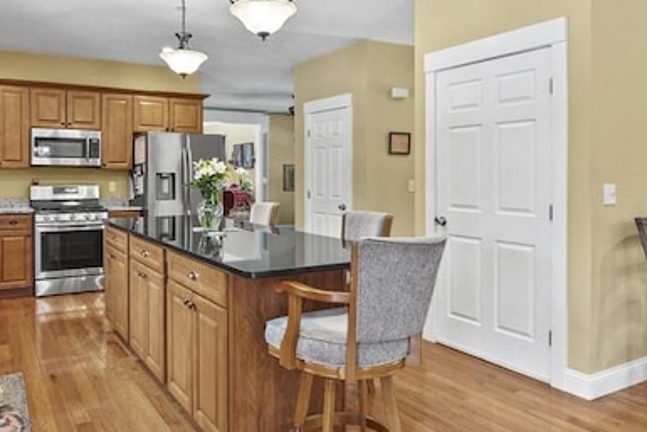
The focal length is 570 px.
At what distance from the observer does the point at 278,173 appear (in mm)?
10444

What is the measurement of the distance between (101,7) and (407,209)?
361cm

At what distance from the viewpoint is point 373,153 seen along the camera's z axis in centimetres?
595

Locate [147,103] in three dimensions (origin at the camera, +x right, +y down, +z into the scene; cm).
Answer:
(-202, -129, 630)

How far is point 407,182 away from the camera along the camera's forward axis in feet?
20.4

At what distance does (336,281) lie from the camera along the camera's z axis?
8.39ft

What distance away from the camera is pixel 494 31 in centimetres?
364

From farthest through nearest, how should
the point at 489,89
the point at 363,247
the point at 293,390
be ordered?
the point at 489,89 → the point at 293,390 → the point at 363,247

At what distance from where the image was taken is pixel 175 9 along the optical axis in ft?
14.5

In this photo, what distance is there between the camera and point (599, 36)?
3180 millimetres

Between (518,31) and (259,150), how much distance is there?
26.0 ft

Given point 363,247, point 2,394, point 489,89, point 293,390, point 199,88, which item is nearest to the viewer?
point 363,247

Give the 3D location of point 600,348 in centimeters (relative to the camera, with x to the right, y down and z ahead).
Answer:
(150, 72, 333)

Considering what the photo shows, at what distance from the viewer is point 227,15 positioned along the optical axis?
15.3 ft

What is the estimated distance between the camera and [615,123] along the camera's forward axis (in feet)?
10.9

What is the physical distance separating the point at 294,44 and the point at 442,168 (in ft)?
8.42

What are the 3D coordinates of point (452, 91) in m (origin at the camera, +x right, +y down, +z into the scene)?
(0.88, -0.86, 3.95)

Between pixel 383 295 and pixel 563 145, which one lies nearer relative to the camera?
pixel 383 295

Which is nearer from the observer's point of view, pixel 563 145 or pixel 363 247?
pixel 363 247

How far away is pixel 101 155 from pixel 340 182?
2628 mm

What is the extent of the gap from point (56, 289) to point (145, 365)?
2537 mm

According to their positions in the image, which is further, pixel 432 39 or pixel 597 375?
pixel 432 39

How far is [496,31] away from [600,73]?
707mm
